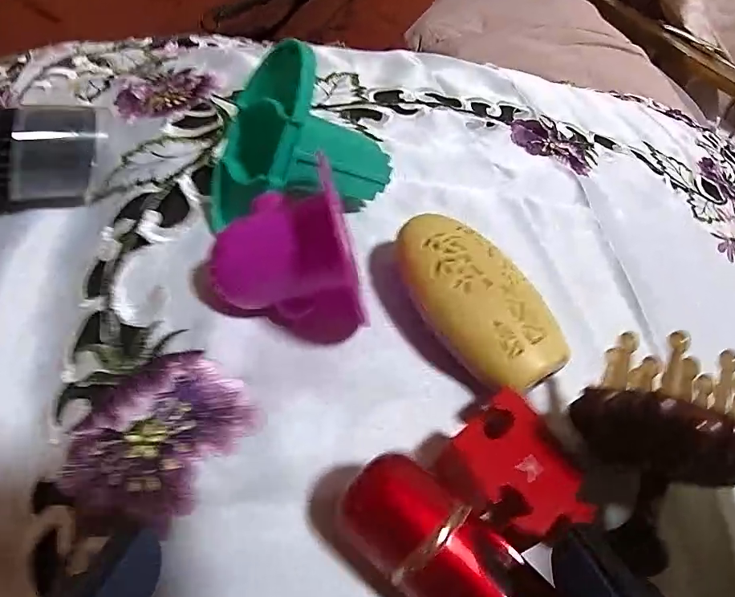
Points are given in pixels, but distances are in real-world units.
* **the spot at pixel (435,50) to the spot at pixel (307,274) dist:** 475 mm.
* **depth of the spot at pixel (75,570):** 96 mm.
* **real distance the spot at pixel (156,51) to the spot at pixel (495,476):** 340 mm.
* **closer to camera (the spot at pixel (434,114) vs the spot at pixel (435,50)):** The spot at pixel (434,114).
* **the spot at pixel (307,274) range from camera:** 140 mm.
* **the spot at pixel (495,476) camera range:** 122 mm.
